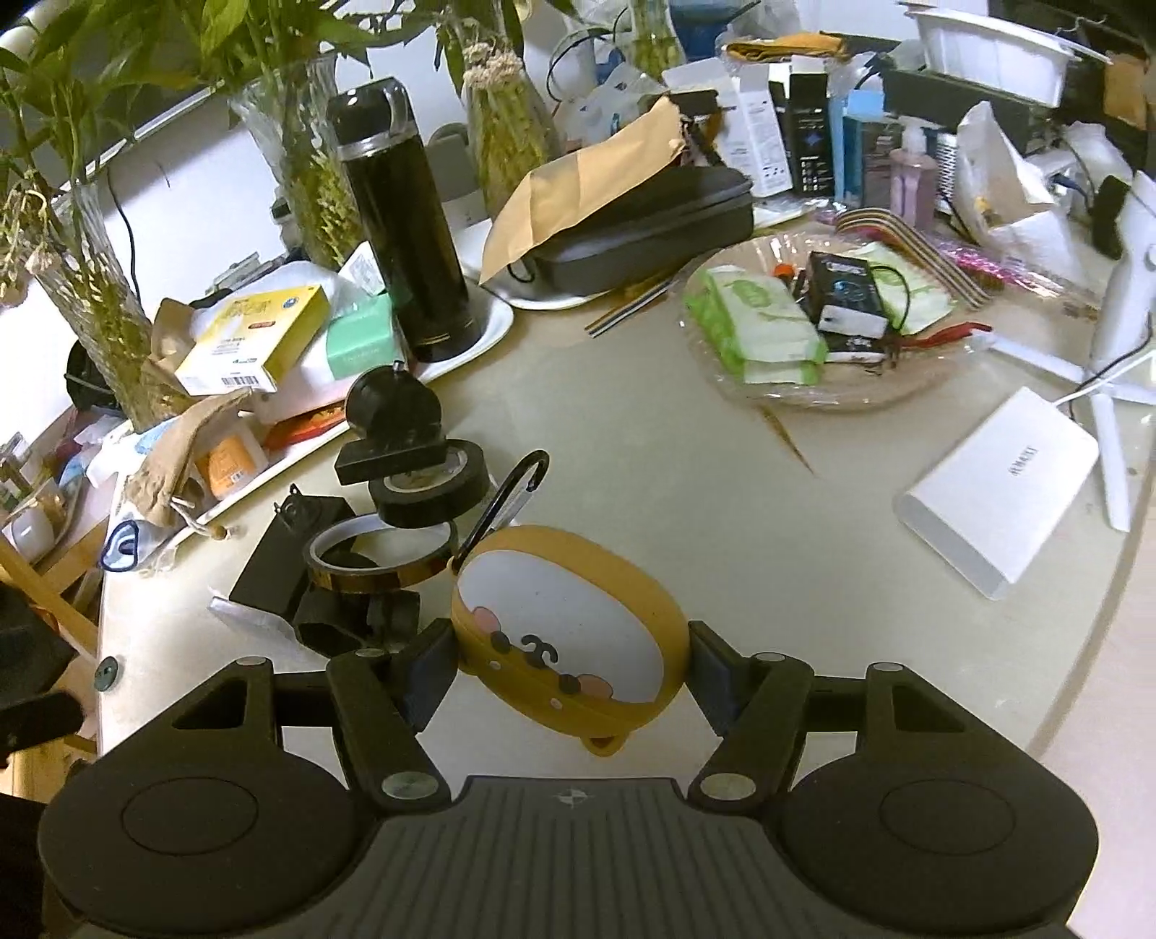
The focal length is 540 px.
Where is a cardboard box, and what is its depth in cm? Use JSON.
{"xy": [254, 340], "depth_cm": 35.0}
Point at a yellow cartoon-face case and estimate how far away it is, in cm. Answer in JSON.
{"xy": [584, 643], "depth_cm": 11.4}
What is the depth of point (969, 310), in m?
0.325
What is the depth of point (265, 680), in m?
0.077
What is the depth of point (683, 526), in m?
0.284
